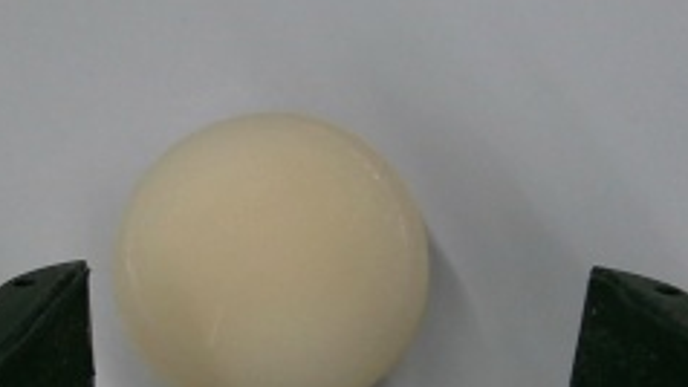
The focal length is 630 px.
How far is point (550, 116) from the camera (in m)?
0.168
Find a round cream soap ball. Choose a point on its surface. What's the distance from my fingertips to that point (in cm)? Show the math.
Where the fingertips would meet: at (320, 284), depth ~ 11.2 cm
Round cream soap ball: at (273, 252), depth ~ 11.8 cm
Ahead = object depth - fingertip depth = 11.8 - 11.2 = 0.6 cm
Right of the fingertips ~ -0.8 cm
Down from the fingertips ~ -0.6 cm
Distance = sqrt(ahead**2 + right**2 + down**2) = sqrt(0.6**2 + (-0.8)**2 + (-0.6)**2) = 1.2 cm
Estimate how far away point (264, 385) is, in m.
0.117
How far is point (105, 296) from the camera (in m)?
0.157
